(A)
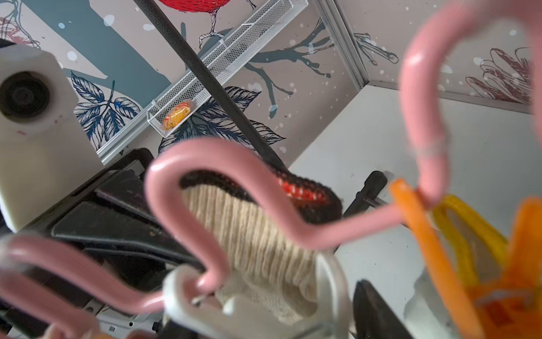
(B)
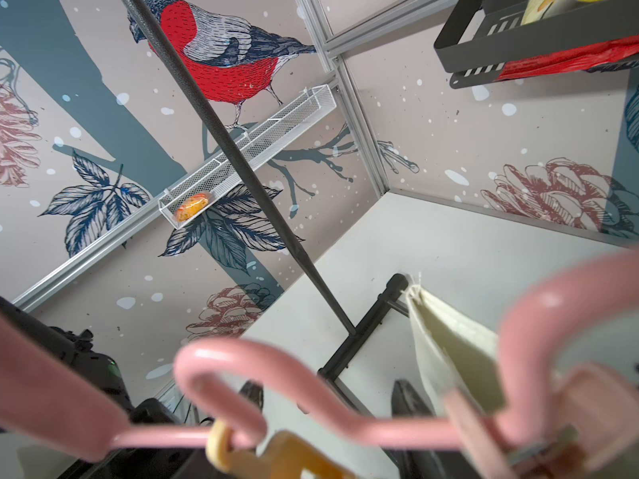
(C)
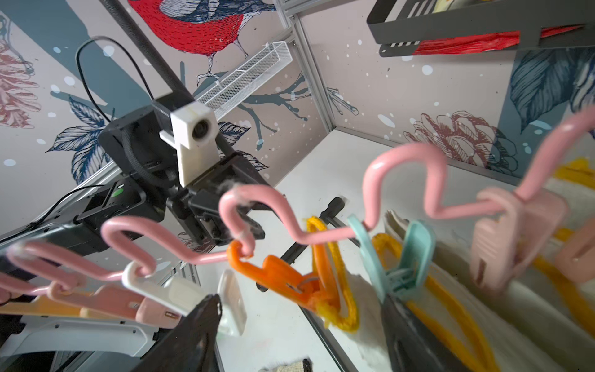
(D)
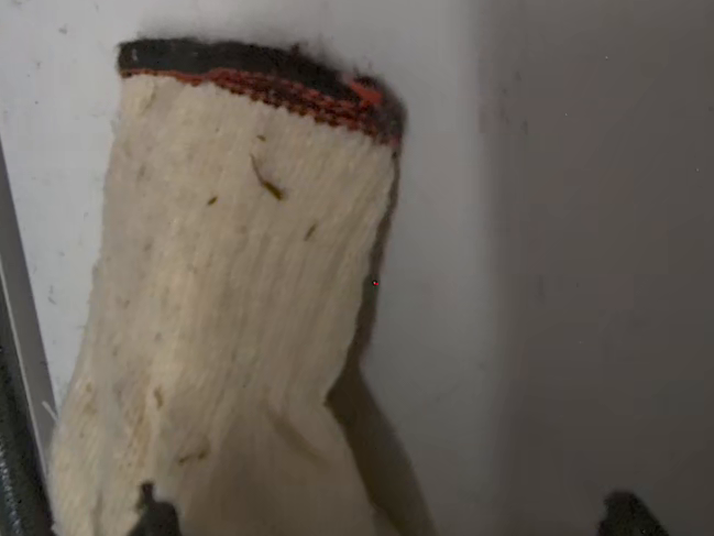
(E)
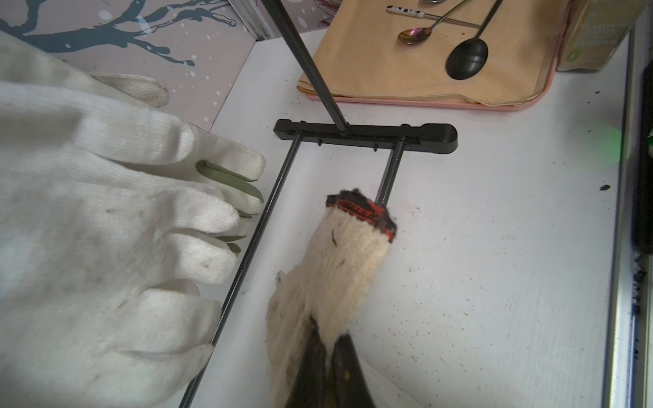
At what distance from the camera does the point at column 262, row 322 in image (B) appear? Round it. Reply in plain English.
The camera is 29 in from the point at column 262, row 322 in image (B).
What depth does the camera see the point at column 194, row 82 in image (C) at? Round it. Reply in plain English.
Its depth is about 23 in.
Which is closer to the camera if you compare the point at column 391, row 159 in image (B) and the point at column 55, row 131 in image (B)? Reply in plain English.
Should be the point at column 55, row 131 in image (B).
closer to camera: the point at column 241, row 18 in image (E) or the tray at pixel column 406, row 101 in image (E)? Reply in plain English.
Pretty sure it's the tray at pixel column 406, row 101 in image (E).
